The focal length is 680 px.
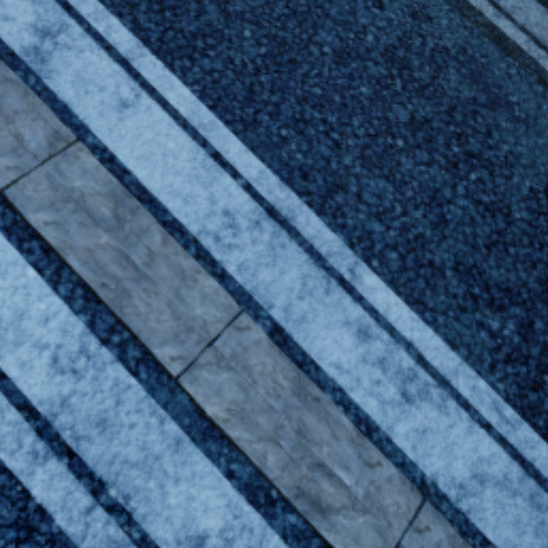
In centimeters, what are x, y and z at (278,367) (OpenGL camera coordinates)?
(-1, -46, -352)

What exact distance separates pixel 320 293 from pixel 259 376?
67cm

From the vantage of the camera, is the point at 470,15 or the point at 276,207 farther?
the point at 470,15

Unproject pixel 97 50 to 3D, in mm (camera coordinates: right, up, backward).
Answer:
(-1036, 1315, -3824)

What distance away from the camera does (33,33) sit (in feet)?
12.0

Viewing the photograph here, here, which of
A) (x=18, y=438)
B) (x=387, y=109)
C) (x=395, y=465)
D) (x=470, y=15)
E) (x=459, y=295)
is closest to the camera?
(x=18, y=438)

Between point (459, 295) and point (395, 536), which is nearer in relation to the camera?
point (395, 536)

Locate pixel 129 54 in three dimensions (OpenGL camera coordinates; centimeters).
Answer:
(-87, 131, -393)

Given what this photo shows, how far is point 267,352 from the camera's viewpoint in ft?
11.6

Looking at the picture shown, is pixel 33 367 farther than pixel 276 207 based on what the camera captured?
No

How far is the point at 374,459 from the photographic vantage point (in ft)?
11.7

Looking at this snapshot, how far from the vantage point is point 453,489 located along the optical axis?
380 cm

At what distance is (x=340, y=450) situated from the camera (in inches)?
138

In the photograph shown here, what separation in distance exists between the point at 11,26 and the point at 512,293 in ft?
11.1

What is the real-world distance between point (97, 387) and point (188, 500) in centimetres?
63

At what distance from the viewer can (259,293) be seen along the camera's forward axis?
371 cm

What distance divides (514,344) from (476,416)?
60 centimetres

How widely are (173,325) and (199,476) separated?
0.71 meters

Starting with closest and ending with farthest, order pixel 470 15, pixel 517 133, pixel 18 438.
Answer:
pixel 18 438 < pixel 517 133 < pixel 470 15

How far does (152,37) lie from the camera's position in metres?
4.07

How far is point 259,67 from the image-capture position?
173 inches

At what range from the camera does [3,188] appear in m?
3.16

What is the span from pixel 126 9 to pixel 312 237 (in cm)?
180
